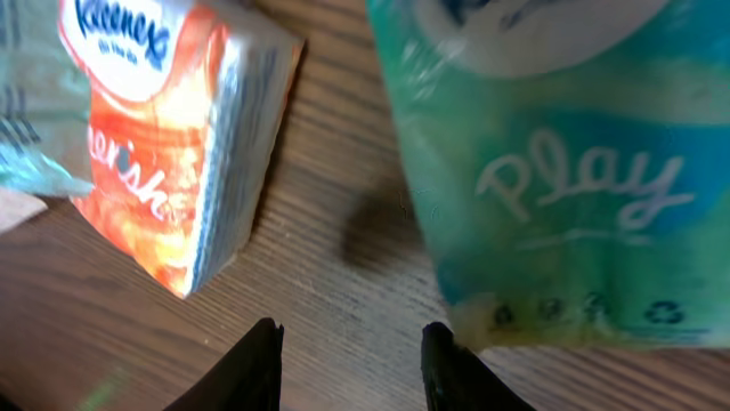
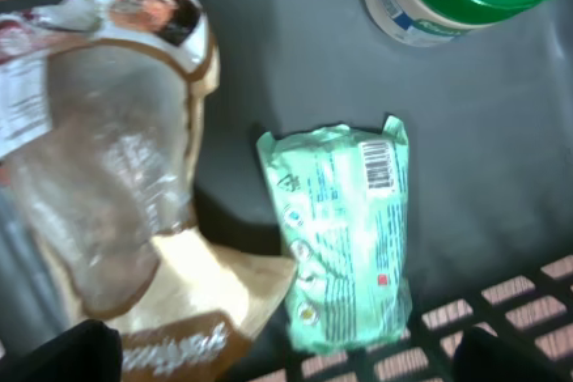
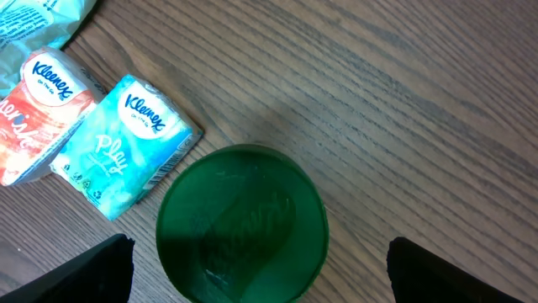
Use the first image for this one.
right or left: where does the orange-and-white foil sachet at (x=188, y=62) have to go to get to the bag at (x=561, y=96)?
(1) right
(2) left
1
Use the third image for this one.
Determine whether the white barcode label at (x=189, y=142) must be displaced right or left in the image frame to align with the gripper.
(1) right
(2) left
1
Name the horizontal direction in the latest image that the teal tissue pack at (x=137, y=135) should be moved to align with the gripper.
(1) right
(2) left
1
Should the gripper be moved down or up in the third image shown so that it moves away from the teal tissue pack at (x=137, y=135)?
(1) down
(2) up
1
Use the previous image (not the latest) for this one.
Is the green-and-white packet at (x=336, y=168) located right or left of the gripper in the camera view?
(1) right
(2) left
1
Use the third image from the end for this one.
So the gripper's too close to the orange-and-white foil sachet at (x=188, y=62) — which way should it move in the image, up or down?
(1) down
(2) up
1
